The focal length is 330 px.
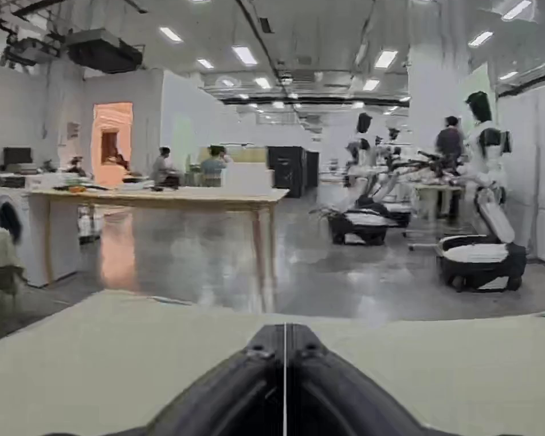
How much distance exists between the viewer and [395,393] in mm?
592

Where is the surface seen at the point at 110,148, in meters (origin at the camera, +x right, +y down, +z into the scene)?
(-3.868, -1.586, 7.016)

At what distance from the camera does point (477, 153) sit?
2127mm

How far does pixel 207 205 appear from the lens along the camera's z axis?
5.666 ft

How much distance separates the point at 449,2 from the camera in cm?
467.3

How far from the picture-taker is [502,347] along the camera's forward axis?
2.254ft

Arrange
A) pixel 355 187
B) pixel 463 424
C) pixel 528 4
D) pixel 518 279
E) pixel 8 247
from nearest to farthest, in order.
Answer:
pixel 463 424 < pixel 8 247 < pixel 518 279 < pixel 355 187 < pixel 528 4

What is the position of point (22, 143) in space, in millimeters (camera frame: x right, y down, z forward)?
(-5547, -1491, 5714)

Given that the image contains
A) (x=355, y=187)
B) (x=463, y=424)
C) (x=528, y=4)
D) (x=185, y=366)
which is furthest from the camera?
(x=528, y=4)

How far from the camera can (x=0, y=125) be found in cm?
509.0

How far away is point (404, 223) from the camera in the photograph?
4609 mm

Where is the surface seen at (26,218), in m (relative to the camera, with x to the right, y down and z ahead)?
(-1.796, 0.045, 1.949)

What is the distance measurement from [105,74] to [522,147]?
27.118ft

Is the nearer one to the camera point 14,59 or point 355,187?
point 355,187

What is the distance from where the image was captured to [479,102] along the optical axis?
2.08m

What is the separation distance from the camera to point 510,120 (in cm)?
295.0

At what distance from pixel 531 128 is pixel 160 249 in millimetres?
4326

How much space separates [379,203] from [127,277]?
3374 mm

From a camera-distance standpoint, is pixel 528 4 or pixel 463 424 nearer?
pixel 463 424

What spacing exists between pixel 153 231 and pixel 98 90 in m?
4.53

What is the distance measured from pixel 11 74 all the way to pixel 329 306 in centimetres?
768.4

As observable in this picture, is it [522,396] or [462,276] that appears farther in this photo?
[462,276]

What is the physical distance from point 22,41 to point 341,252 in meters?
7.35
